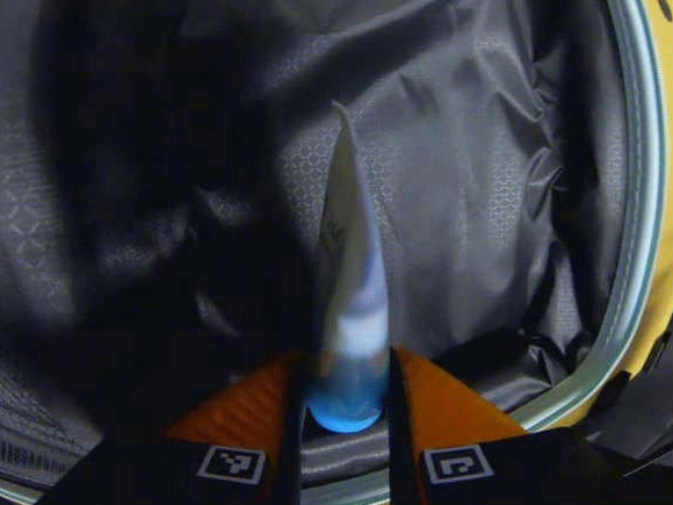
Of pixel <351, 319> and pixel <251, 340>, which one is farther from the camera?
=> Pixel <251, 340>
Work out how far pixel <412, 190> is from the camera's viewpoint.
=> 14.9 centimetres
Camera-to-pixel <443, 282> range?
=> 17.2 centimetres
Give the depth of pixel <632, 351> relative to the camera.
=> 33.3 centimetres
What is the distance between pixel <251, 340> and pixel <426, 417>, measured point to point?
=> 7.3 centimetres
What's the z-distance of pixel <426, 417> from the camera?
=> 9.7 centimetres
